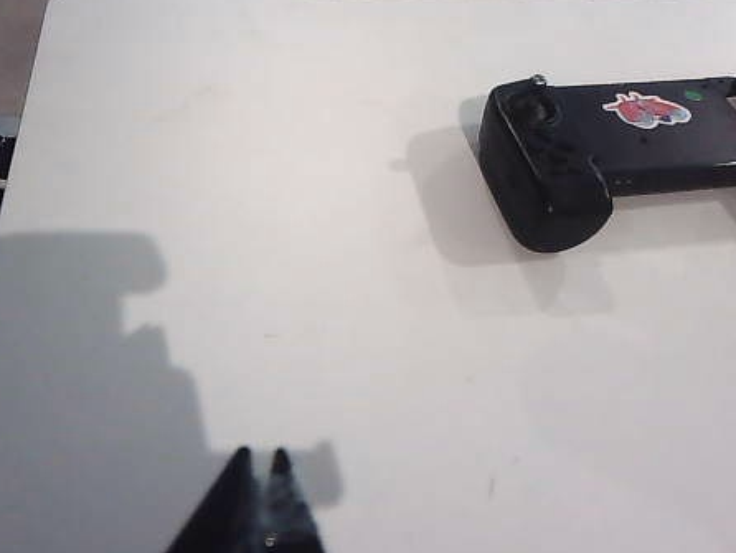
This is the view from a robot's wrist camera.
Q1. Is the black remote control located on the left relative to the gripper in this image? (yes/no)
A1. No

Q2. Gripper needs to go left or right to reach the red cartoon sticker?
A2. Right

Q3. Along the gripper's forward direction, how far do the fingertips have left to the black remote control?
A3. 29.4 centimeters

Q4. What is the depth gap between the gripper fingertips and the red cartoon sticker, along the approach direction only?
A4. 34.5 centimeters

